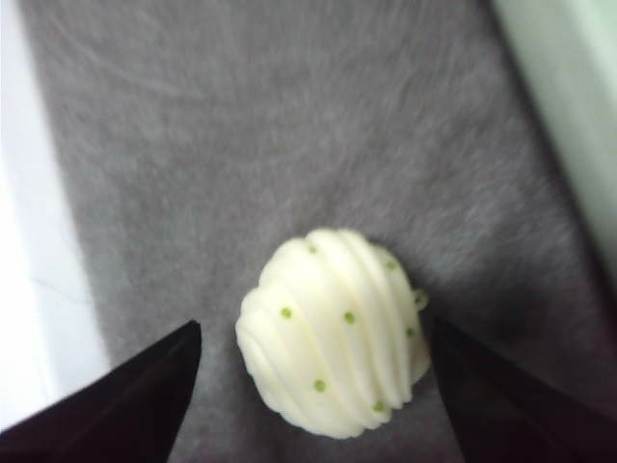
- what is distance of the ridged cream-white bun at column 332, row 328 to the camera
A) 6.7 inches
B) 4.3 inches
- B
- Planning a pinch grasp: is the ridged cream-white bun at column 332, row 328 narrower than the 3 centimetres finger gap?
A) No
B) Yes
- A
